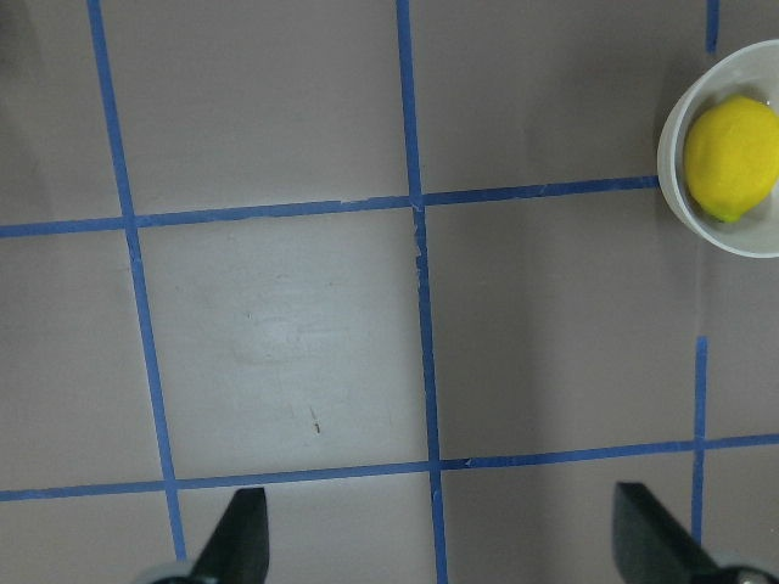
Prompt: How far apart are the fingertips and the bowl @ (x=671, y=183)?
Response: 337 millimetres.

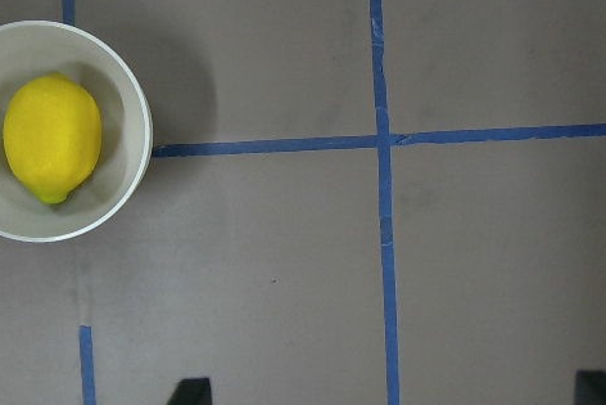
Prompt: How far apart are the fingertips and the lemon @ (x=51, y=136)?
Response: 345 millimetres.

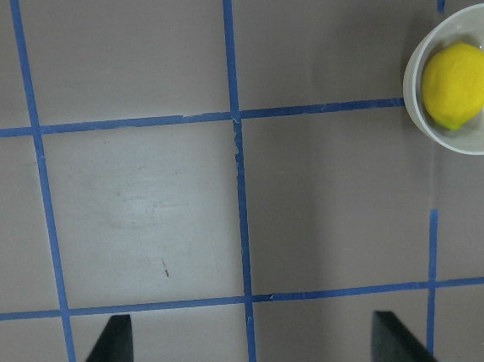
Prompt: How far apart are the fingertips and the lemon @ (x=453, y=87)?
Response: 369 millimetres.

